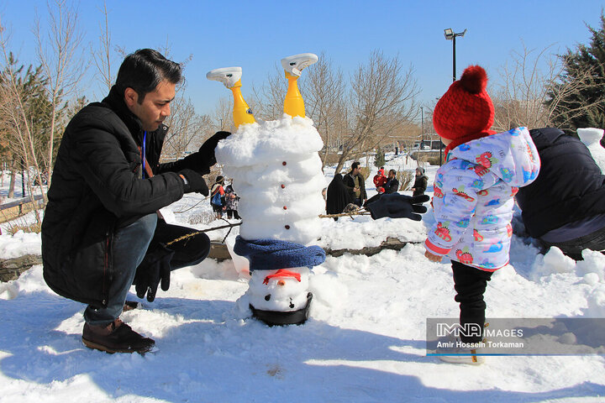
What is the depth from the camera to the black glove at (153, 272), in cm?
228.9
